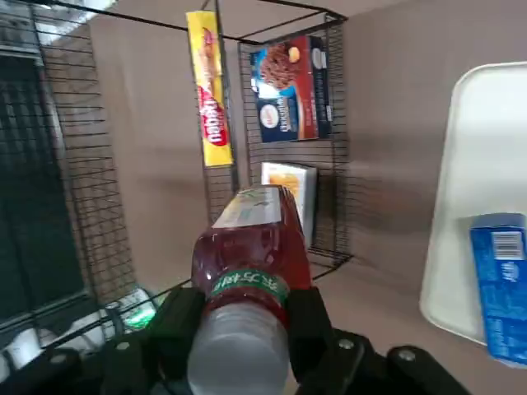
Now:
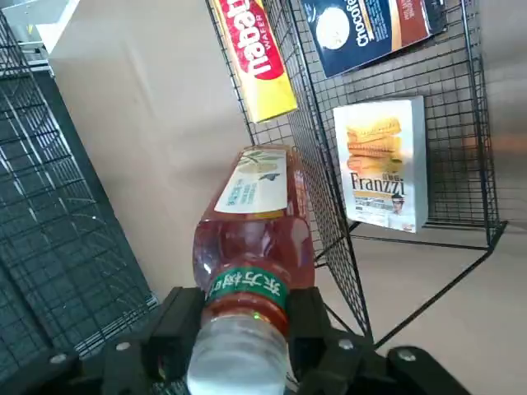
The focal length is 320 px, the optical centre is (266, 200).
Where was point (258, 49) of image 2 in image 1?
[215, 129]
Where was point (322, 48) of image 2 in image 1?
[262, 124]
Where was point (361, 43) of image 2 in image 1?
[283, 129]
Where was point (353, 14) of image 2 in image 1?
[281, 112]
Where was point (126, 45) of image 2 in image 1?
[123, 65]
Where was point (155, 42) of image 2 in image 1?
[149, 73]
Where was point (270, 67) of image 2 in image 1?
[220, 139]
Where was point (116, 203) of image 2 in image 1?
[72, 190]
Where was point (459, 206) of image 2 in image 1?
[328, 240]
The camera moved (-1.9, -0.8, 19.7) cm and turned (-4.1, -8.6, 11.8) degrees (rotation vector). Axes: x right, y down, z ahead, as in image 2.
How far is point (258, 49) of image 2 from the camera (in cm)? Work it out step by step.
Match in image 1: (215, 129)
Lens distortion: small
Corrected for the turn = (215, 129) rotated by (4.1, 8.6, -11.8) degrees = (247, 113)
Disparity in y = 113 - 49 = 64 px
Pixels from centre = 113 - 200 = -87 px
Depth = (focal length · move down - pixels from centre · move ahead) / disparity = (320 · (-0.8) - (-87) · 19.7) / 64 = (-256 - (-1713.9)) / 64 = 1457.9 / 64 = 22.8 cm
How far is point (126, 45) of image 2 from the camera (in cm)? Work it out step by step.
Match in image 1: (123, 65)
Lens distortion: small
Corrected for the turn = (123, 65) rotated by (4.1, 8.6, -11.8) degrees = (148, 73)
Disparity in y = 73 - 45 = 28 px
Pixels from centre = 73 - 200 = -127 px
Depth = (focal length · move down - pixels from centre · move ahead) / disparity = (320 · (-0.8) - (-127) · 19.7) / 28 = (-256 - (-2501.9)) / 28 = 2245.9 / 28 = 80.2 cm
